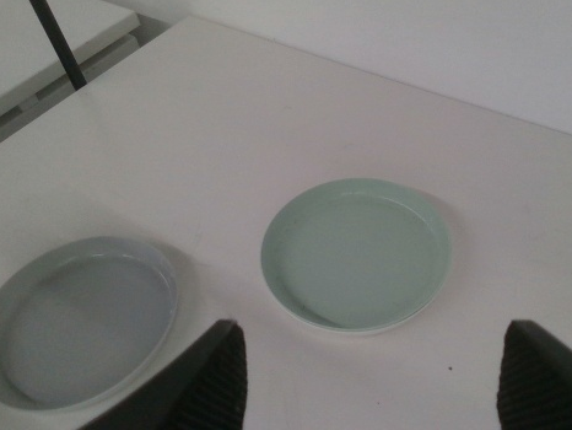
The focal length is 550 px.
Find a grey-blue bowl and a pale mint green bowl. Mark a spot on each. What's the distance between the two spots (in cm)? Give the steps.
Grey-blue bowl: pixel (75, 320), depth ≈ 52.9 cm
Pale mint green bowl: pixel (355, 253), depth ≈ 55.0 cm
Difference across the image ≈ 27.3 cm
Depth difference = 55.0 - 52.9 = 2.1 cm
Total distance = sqrt(difference across the image^2 + depth difference^2) = sqrt(27.3^2 + 2.1^2) = 27.4 cm
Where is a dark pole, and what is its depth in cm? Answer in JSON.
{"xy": [58, 37], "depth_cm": 74.9}
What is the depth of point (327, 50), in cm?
79.0
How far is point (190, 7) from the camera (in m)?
0.90
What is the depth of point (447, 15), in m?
0.64
